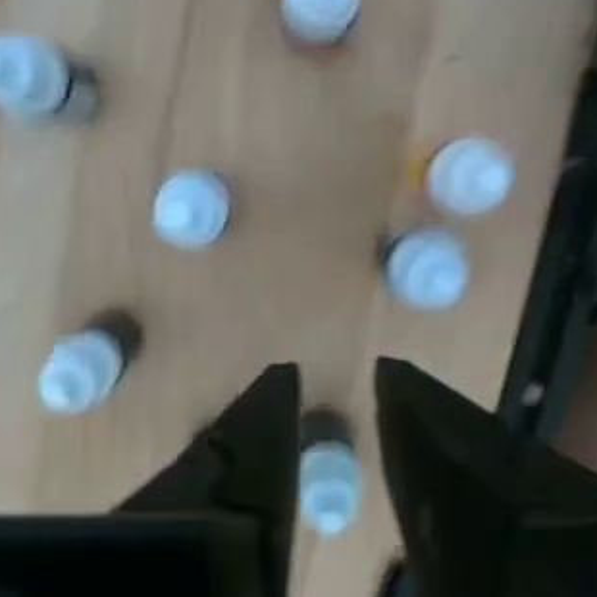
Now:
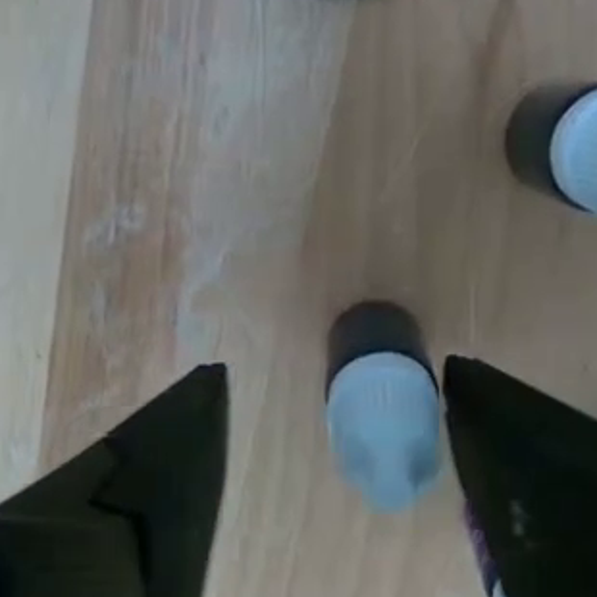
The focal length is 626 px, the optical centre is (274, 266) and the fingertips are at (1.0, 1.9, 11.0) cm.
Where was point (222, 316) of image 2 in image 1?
[15, 322]
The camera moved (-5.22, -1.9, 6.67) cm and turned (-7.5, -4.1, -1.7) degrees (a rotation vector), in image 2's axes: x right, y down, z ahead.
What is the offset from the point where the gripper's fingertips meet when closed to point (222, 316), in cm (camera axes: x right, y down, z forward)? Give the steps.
Same point in image 1: (15, 322)
Lens distortion: small
With the camera's turn undone = (15, 322) rotated by (7.5, 4.1, 1.7) degrees = (66, 233)
Disparity in x = 66 - 222 = -156 px
Pixels from centre = 66 - 274 = -208 px
Depth = (focal length · move right - pixels from centre · move ahead) / disparity = (626 · (-5.22) - (-208) · 6.67) / (-156) = (-3267.72 - (-1387.36)) / (-156) = -1880.36 / (-156) = 12.1 cm
Right of the camera = (x - centre x) · depth / focal length = (222 - 274) · 12.1 / 626 = -1.0 cm
Down from the camera = (y - centre y) · depth / focal length = (316 - 266) · 12.1 / 626 = 1.0 cm
Offset = (right, down, depth) - fingertips = (-1.0, 1.0, 12.1) - (1.0, 1.9, 11.0) = (-2.0, -0.9, 1.1) cm
Between the fingers? maybe
